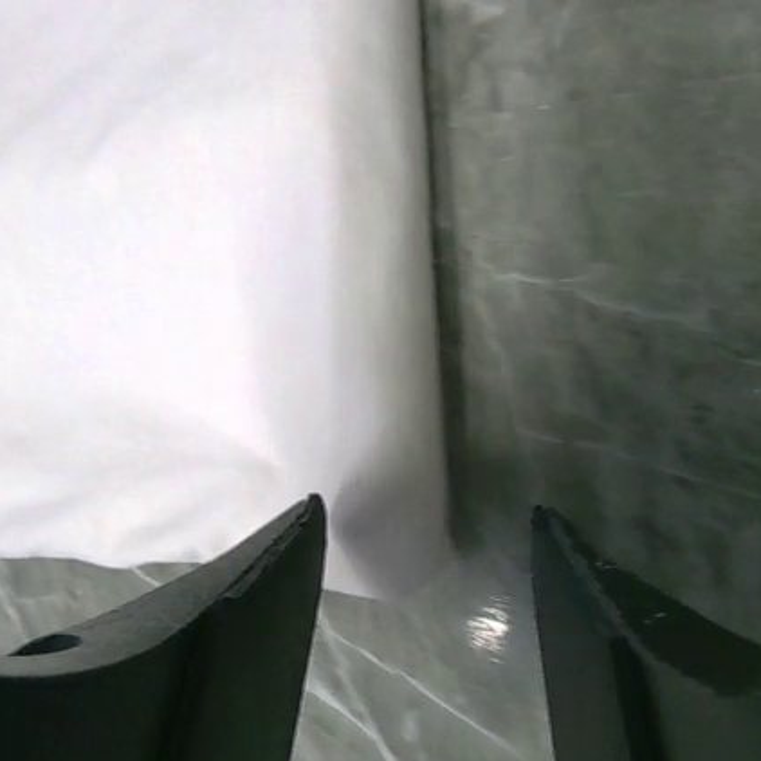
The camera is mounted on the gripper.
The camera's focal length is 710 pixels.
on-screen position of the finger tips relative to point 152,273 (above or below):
below
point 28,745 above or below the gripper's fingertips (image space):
below
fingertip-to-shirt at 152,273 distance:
9.7 centimeters
